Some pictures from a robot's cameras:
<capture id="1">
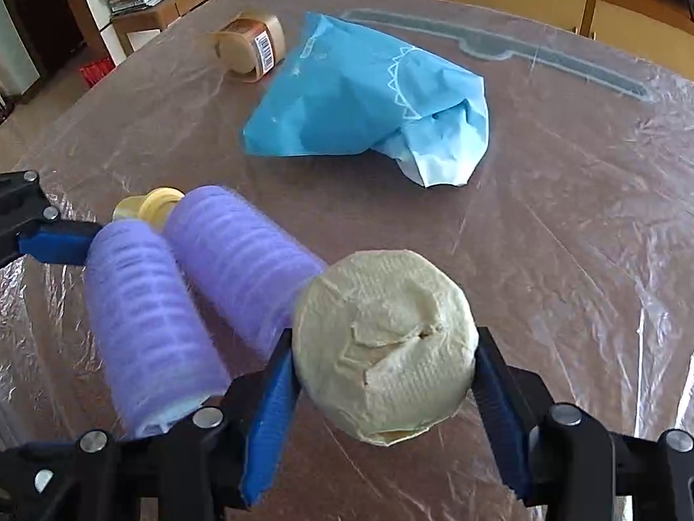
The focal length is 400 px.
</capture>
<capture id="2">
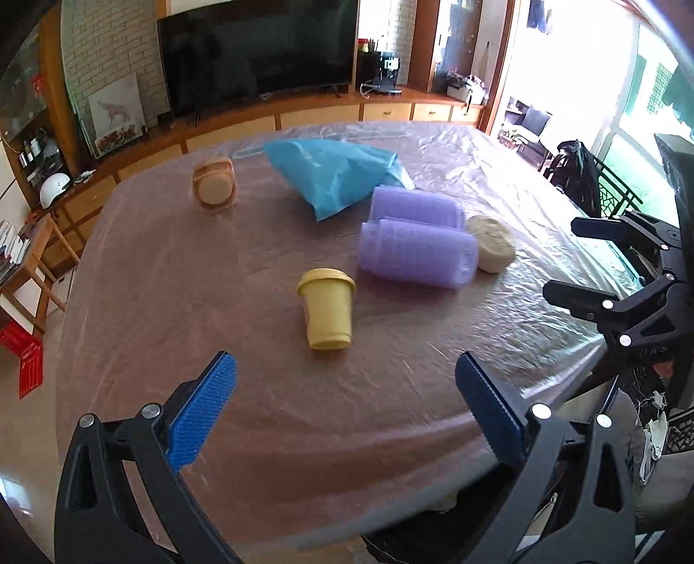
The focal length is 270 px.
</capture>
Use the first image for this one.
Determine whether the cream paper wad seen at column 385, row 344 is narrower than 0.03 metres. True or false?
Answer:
False.
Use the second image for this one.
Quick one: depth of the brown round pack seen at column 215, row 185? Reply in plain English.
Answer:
Looks like 0.21 metres.
